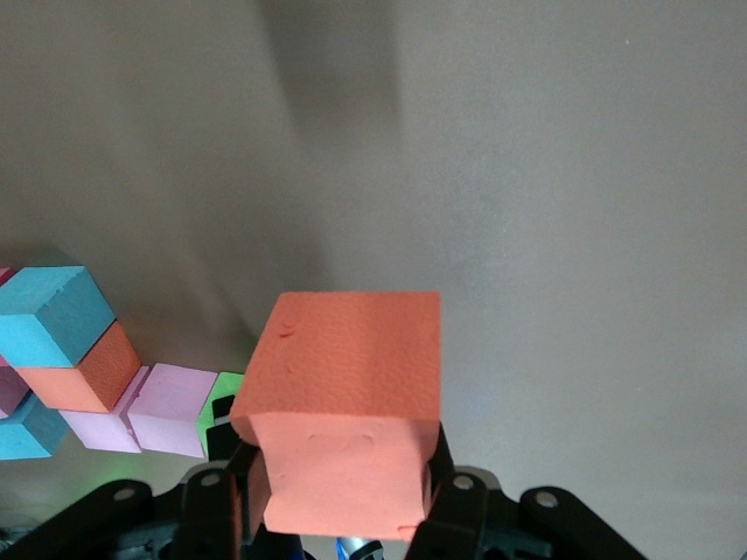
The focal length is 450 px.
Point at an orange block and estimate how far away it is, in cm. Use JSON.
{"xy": [91, 385], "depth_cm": 38.4}
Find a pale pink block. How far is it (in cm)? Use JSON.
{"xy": [165, 413], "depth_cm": 40.6}
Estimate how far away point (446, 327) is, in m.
0.377
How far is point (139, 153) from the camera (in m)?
0.305
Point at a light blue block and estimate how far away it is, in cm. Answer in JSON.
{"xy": [55, 312], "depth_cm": 34.7}
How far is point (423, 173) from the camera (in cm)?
29.4
